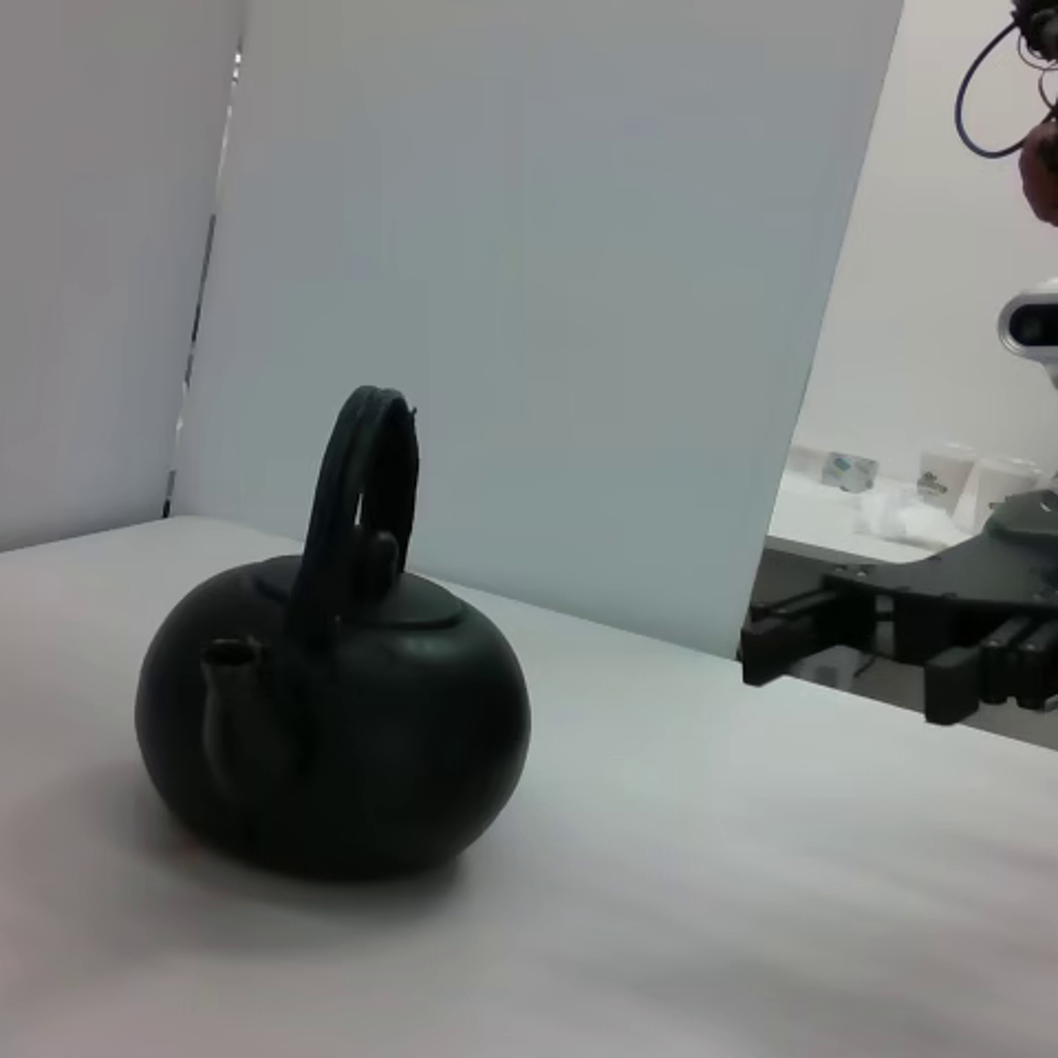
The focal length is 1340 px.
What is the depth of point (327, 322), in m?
0.88
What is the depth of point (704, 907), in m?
0.47
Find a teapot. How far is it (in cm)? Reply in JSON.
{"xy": [340, 706], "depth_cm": 40.4}
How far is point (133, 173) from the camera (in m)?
0.78
